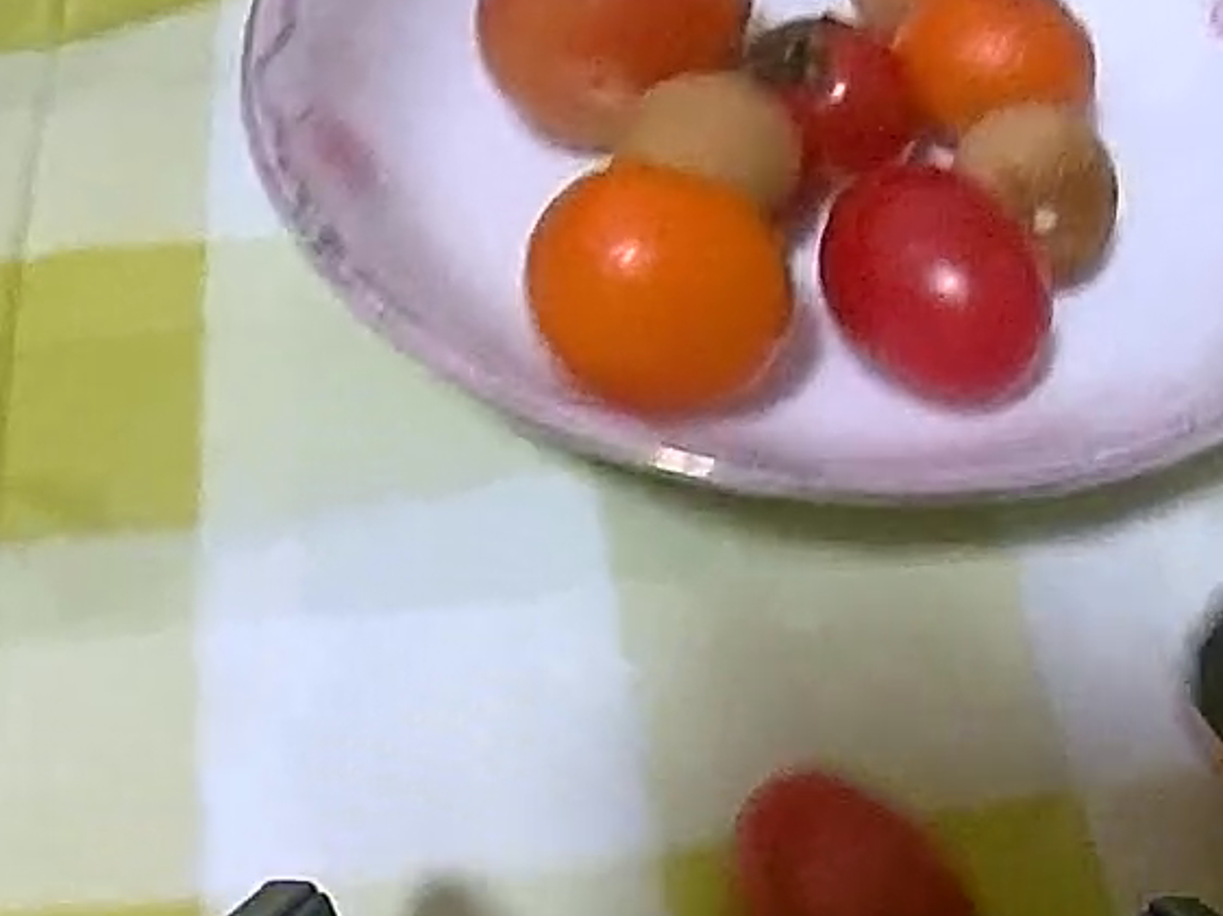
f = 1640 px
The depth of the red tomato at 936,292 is 218 millimetres.
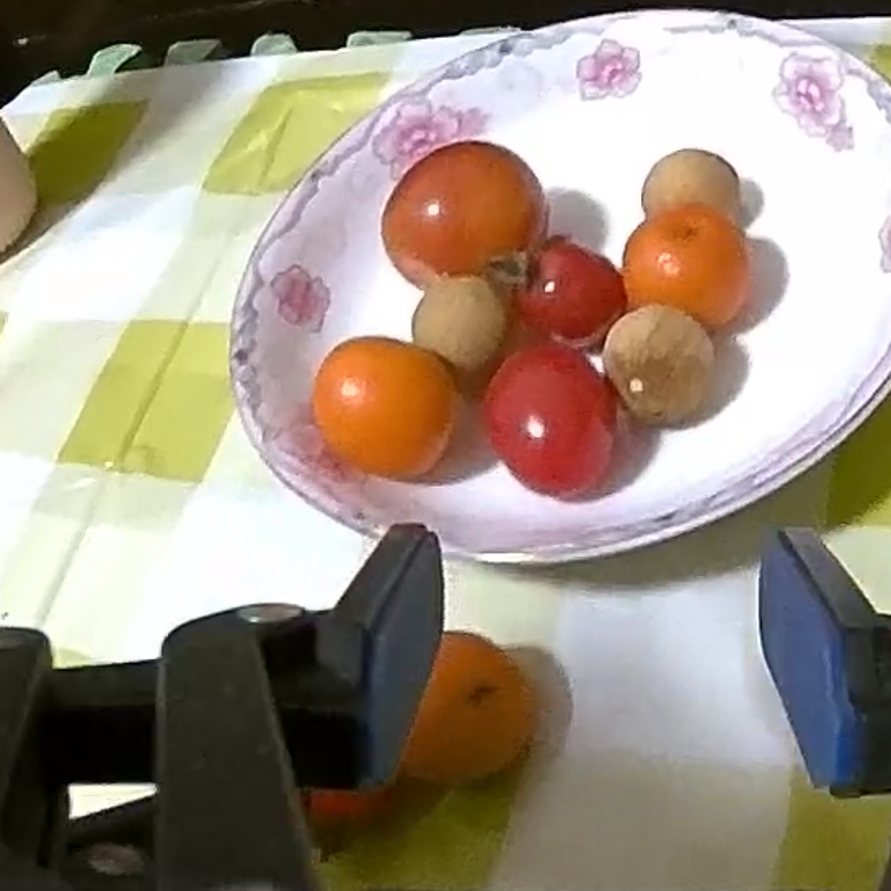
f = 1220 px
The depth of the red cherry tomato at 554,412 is 270 millimetres.
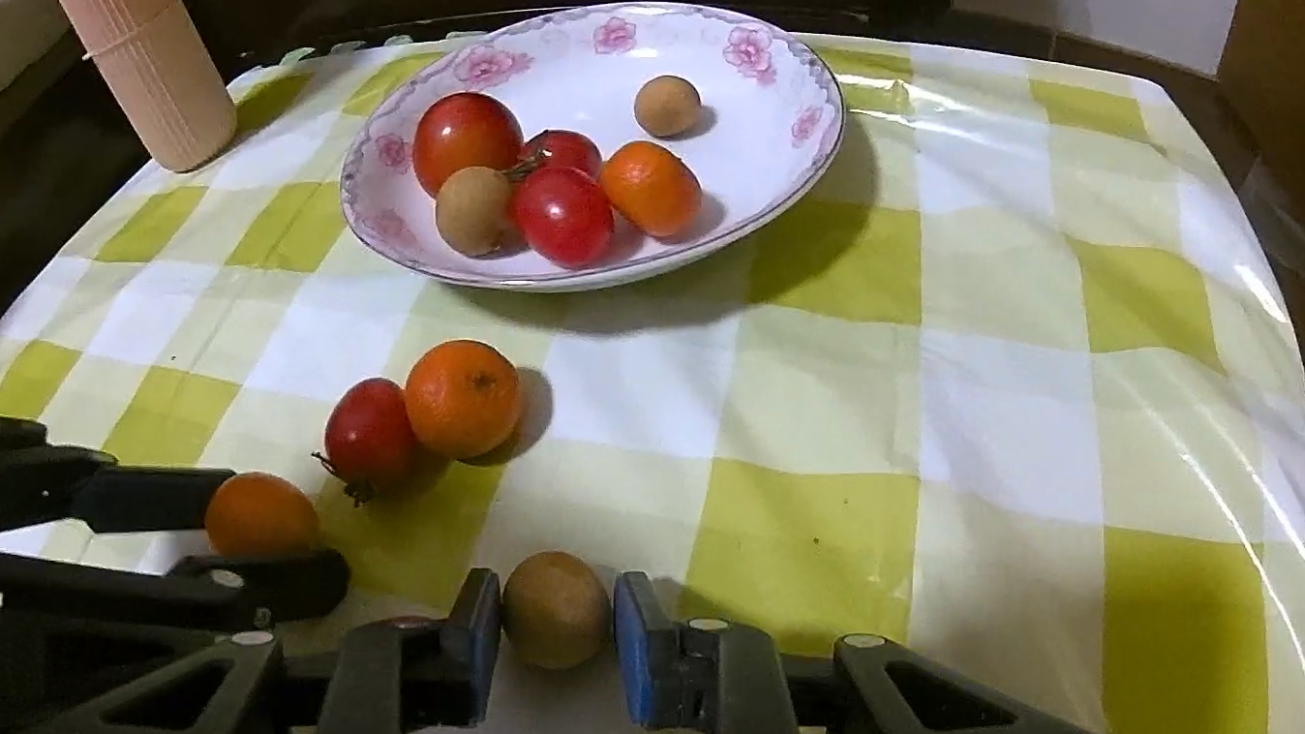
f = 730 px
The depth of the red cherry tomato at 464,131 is 238 millimetres.
